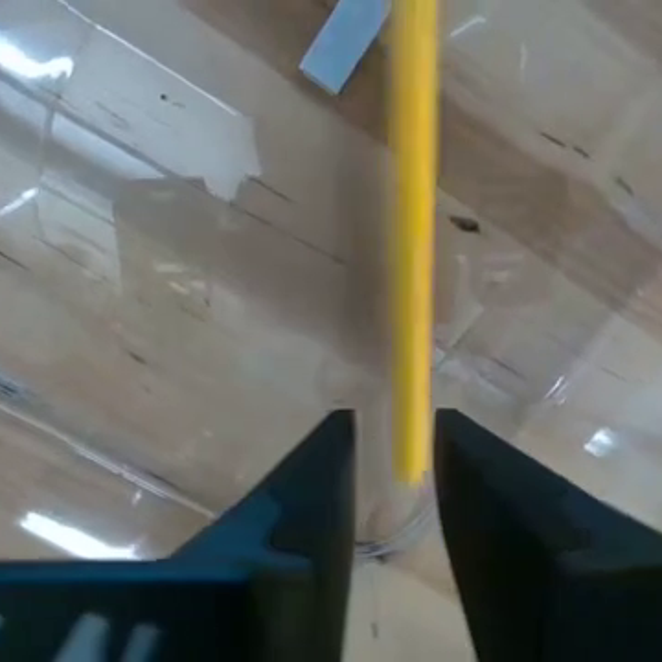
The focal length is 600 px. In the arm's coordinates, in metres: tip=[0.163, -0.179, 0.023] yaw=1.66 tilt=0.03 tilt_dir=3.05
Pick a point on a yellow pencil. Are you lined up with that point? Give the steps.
Yellow pencil: at (416, 306)
Where the gripper would land: (389, 365)
Offset right in the picture ≈ 0.005 m
Offset up in the picture ≈ 0.015 m
Picture right, in the arm's axes = (cos(yaw), sin(yaw)) = (cos(1.66), sin(1.66)) = (-0.089, 0.996)
Picture up, in the arm's axes = (-sin(yaw), cos(yaw)) = (-0.996, -0.089)
Move = offset right × picture right + offset up × picture up = 0.005 × (-0.089, 0.996) + 0.015 × (-0.996, -0.089) = (-0.015, 0.004) m
Goal = tip + move = (0.163, -0.179) + (-0.015, 0.004) = (0.148, -0.175) m
Distance to move = √((-0.015)² + 0.004²) = 0.016 m
Lined up (within 0.02 m)? 0.016 < 0.02, so yes
